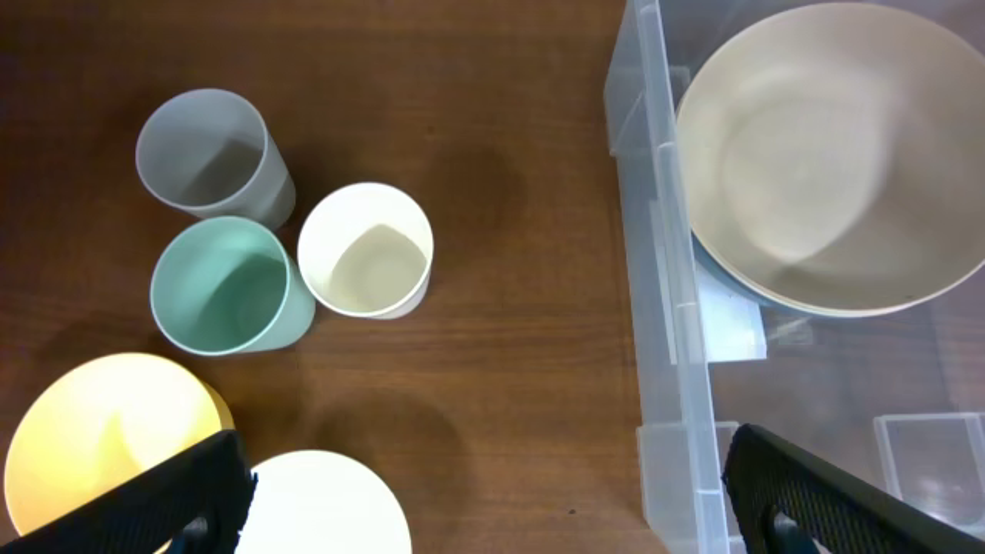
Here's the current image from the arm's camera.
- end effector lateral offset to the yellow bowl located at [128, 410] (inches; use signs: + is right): -9.6
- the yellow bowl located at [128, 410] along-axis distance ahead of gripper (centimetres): 18.6
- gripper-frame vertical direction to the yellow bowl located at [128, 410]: down
